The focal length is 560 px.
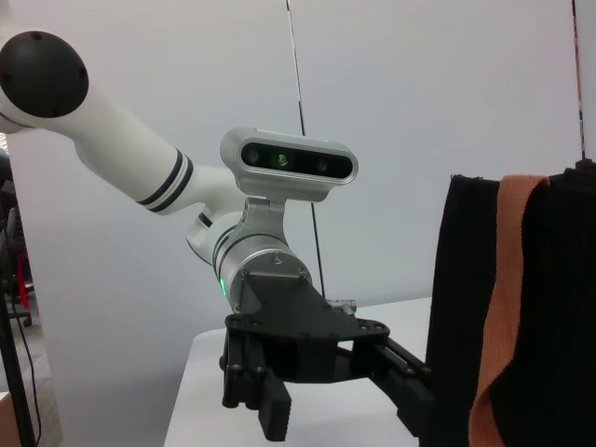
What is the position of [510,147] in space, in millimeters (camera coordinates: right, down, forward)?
(308, -115, 846)

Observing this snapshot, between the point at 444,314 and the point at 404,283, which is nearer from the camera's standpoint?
the point at 444,314

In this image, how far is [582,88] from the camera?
84.7 centimetres

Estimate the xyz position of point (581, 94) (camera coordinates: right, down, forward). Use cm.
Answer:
(41.2, -19.4, 84.8)

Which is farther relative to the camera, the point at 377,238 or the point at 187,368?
the point at 377,238

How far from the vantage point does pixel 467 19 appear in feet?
2.691

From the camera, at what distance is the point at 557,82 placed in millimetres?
843

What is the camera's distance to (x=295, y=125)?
81.4 centimetres

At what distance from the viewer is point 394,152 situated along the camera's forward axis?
0.832 m

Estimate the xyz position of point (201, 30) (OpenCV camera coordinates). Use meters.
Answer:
(-0.143, -0.270, 0.788)

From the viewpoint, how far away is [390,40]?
0.813 meters

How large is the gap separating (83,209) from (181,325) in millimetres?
224

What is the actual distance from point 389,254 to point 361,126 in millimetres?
196

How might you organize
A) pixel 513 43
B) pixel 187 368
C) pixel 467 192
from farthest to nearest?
pixel 513 43
pixel 187 368
pixel 467 192

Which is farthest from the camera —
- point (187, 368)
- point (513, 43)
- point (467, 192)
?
point (513, 43)

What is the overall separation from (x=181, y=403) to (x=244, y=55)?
1.546 feet

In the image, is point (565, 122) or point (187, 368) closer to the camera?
point (187, 368)

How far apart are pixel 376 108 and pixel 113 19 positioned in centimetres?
38.5

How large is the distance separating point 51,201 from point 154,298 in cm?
20.3

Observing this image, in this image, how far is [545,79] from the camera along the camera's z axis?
84.1cm

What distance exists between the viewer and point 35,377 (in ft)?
7.317

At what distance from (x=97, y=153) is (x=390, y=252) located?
48.3 centimetres

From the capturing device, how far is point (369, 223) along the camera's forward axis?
0.840 metres
